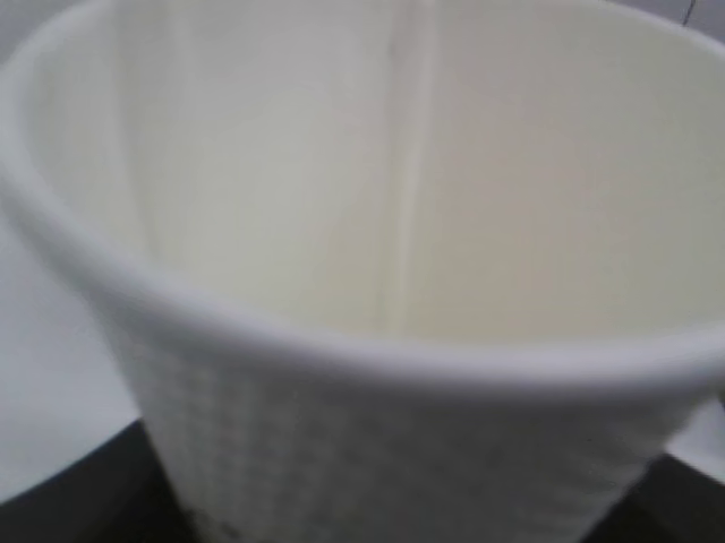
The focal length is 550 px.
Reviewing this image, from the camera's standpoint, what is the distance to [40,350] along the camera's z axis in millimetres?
246

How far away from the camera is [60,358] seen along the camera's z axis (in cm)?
24.5

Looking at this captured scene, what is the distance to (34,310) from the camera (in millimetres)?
265

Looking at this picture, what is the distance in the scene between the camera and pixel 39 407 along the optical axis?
8.79 inches

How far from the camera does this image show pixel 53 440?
0.700 ft
